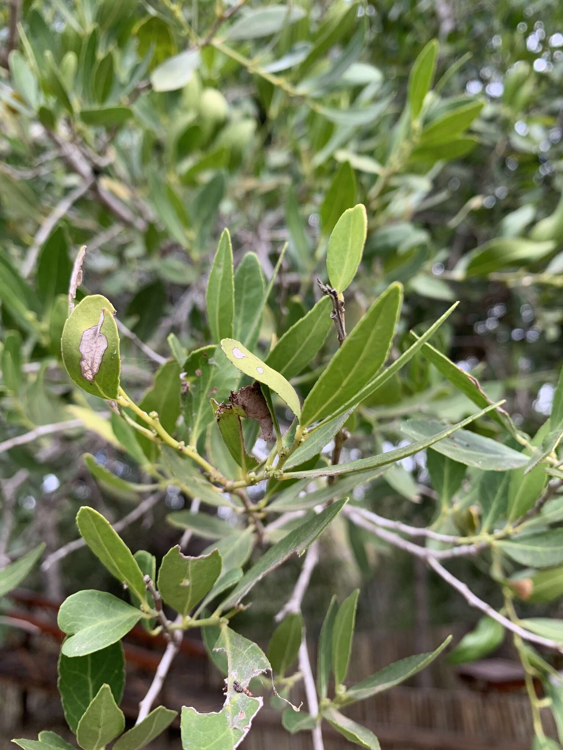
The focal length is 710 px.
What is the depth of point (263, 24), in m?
0.302
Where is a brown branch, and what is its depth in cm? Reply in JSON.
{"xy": [96, 186], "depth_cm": 37.2}
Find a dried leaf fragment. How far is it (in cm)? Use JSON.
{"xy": [92, 349], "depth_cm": 15.8}
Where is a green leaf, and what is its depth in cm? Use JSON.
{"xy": [390, 455], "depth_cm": 15.7}
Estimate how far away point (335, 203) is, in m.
0.270
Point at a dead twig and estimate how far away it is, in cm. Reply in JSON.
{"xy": [53, 223], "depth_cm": 36.2}
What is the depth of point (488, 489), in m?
0.230
